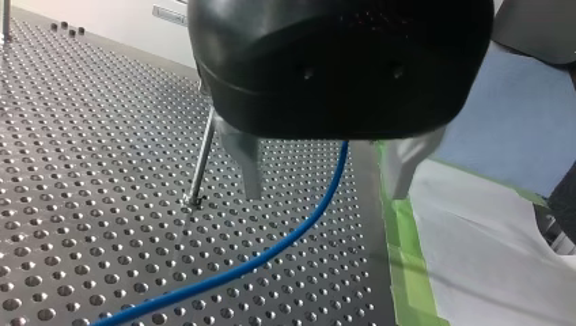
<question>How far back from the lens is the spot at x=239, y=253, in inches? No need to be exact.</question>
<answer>about 13 inches</answer>
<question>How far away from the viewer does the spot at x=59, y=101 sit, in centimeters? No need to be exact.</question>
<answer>about 46 centimeters</answer>
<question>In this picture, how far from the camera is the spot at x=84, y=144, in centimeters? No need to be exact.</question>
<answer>about 40 centimeters</answer>
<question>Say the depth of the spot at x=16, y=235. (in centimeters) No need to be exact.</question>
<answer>about 28 centimeters</answer>
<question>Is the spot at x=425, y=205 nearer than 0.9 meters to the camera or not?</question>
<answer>yes</answer>
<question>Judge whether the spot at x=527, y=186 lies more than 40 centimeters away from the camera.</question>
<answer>yes</answer>
